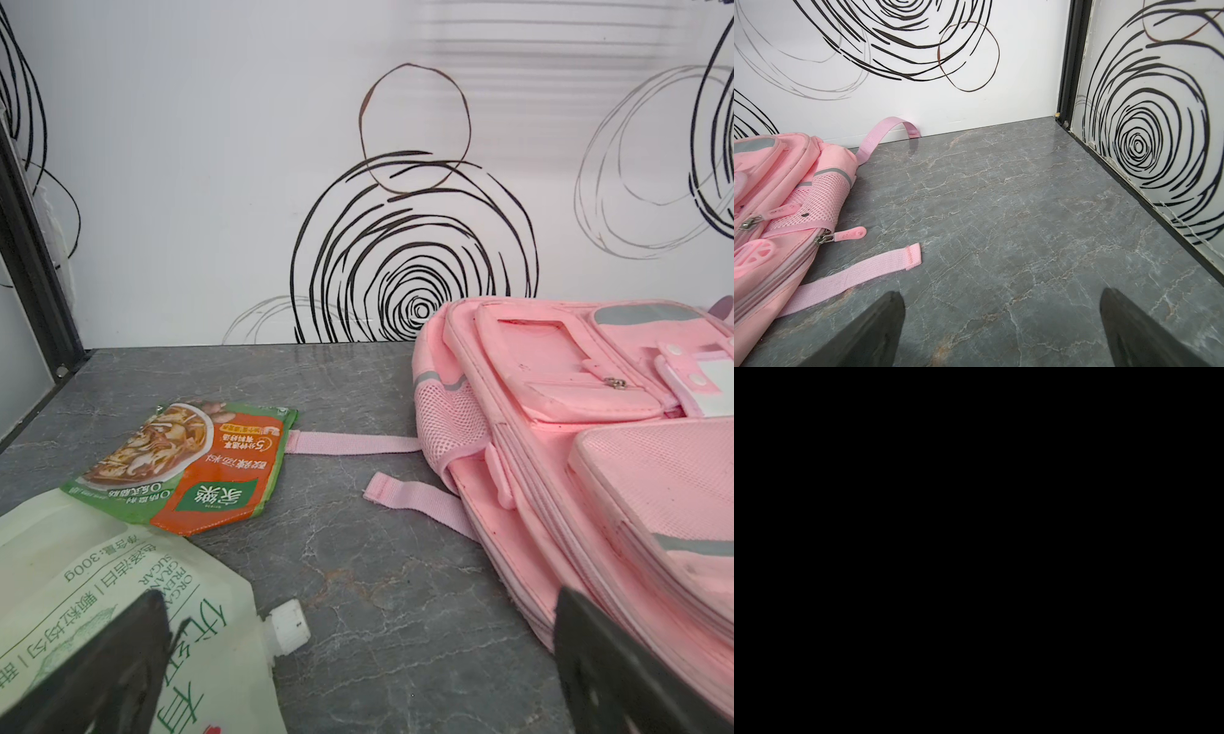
Q1. Where along the depth axis is the loose straps at pixel (863, 270), counting from the camera?
A1. Somewhere near 21.5 cm.

Q2. In this wrist-cam shot, is the loose straps at pixel (863, 270) on the left or the right side of the fingers?
A2. left

